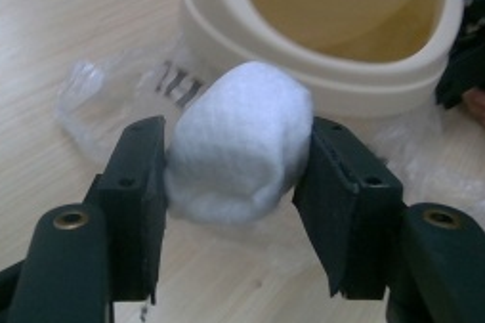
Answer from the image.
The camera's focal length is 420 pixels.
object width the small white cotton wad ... 31 millimeters
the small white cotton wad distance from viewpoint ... 88 millimeters
